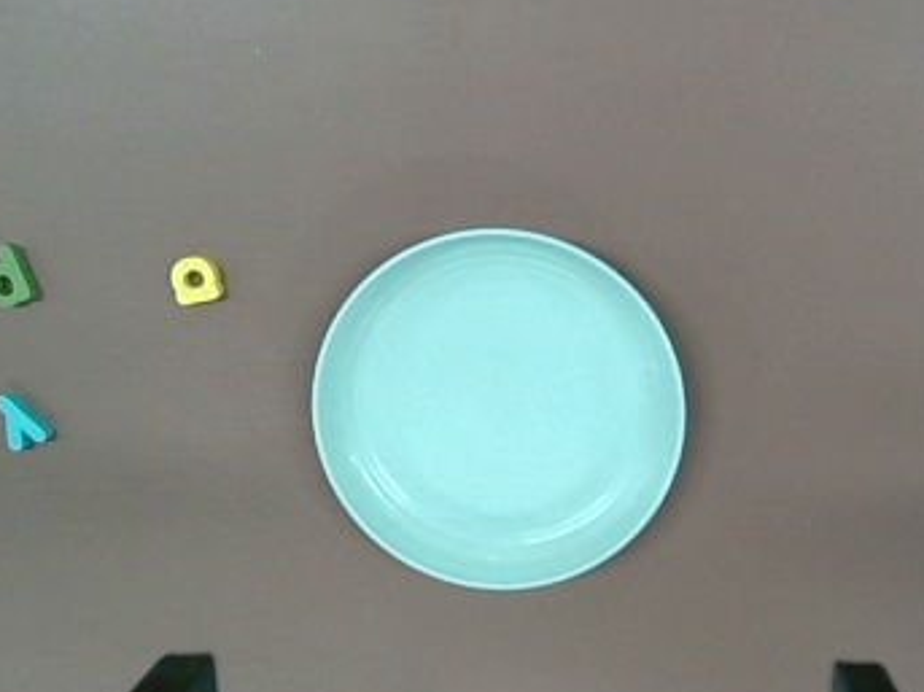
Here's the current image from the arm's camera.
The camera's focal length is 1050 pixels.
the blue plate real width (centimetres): 19.9
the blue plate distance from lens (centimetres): 57.0
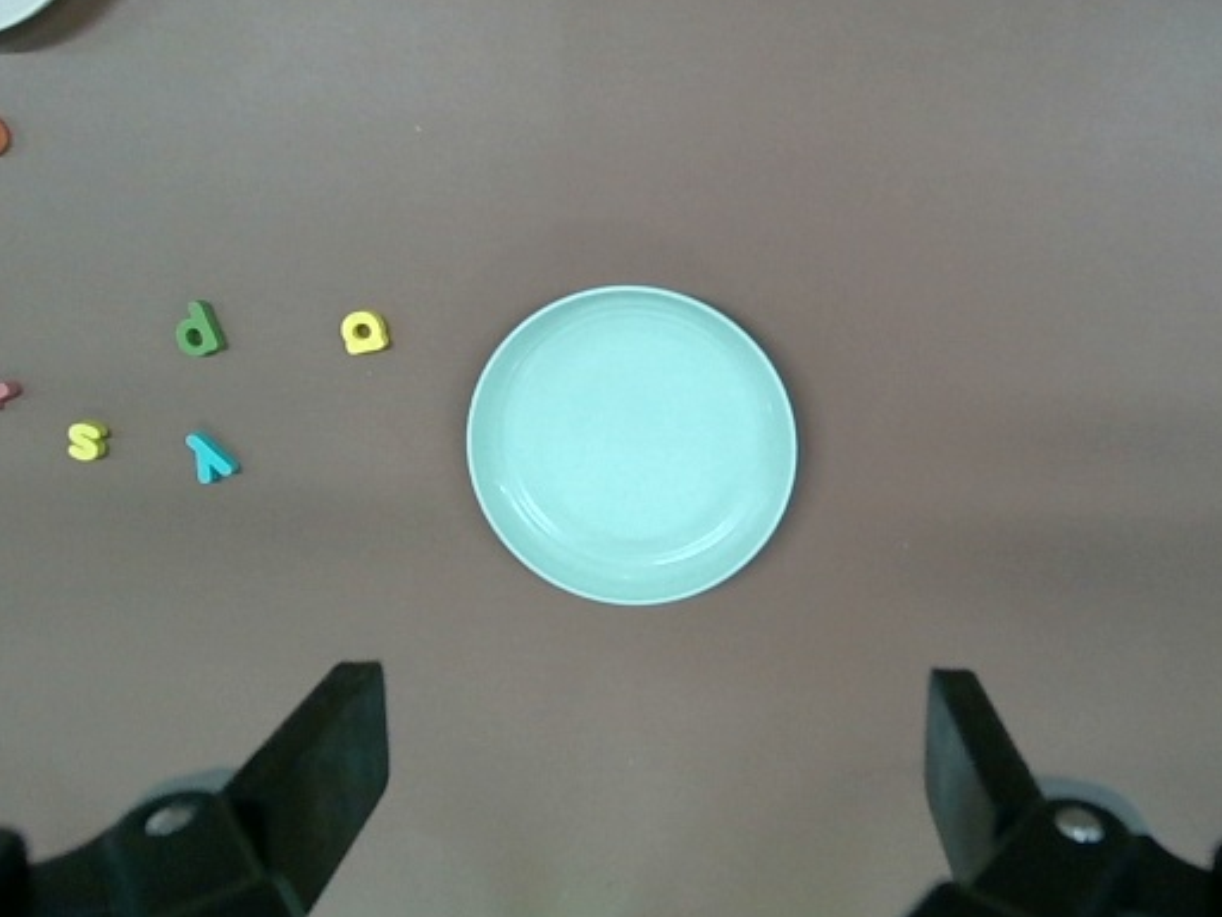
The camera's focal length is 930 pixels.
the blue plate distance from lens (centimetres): 57.2
